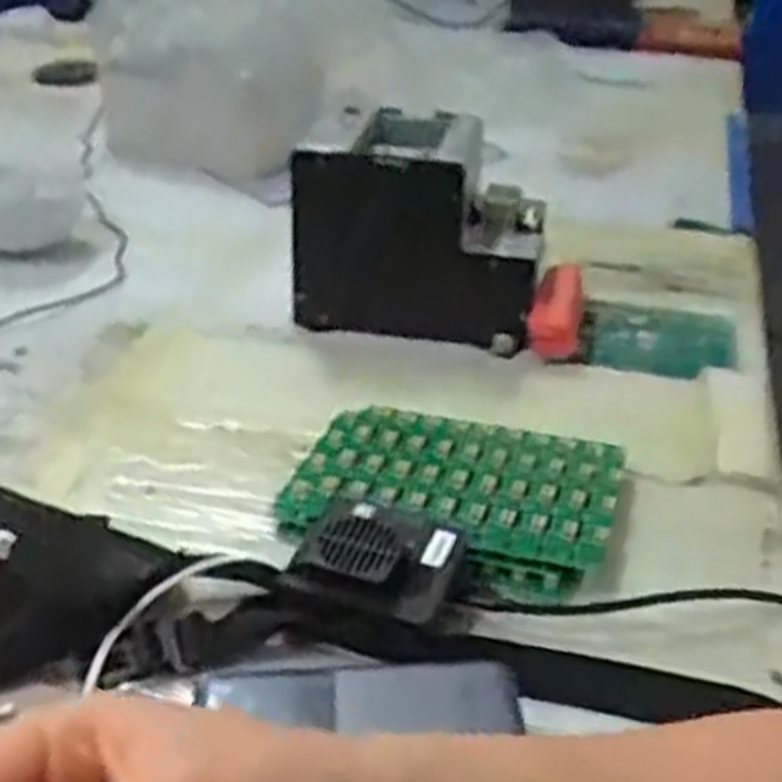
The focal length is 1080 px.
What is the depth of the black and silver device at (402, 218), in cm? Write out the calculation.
Edge pixels: (292, 233), (543, 233)
True span ≈ 19.3 cm
Span in the image = 543 - 292 = 251 px
Depth = focal length × true span / span in the image = 1080 × 19.3 / 251 = 83.0 cm
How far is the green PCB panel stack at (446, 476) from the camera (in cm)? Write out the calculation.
Edge pixels: (290, 476), (611, 528)
True span ≈ 18.8 cm
Span in the image = √((611 - 290)² + (528 - 476)²) = 325 px
Depth = focal length × true span / span in the image = 1080 × 18.8 / 325 = 62.5 cm
